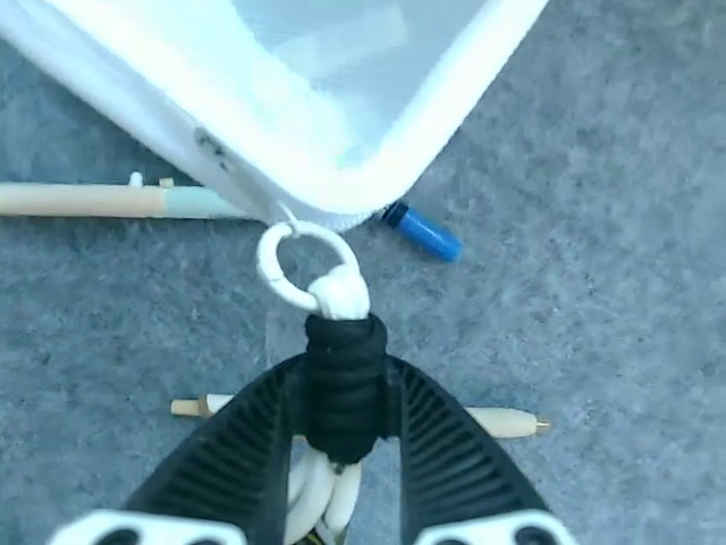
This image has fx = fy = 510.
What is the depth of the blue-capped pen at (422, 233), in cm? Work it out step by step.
True size ≈ 1.1 cm
Opposite edges: (415, 245), (431, 221)
Apparent size = √((431 - 415)² + (245 - 221)²) = 29 px
Depth = focal length · true size / apparent size = 510 · 1.1 / 29 = 19.3 cm
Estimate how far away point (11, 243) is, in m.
0.20
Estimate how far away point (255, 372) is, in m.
0.20
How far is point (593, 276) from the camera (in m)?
0.20
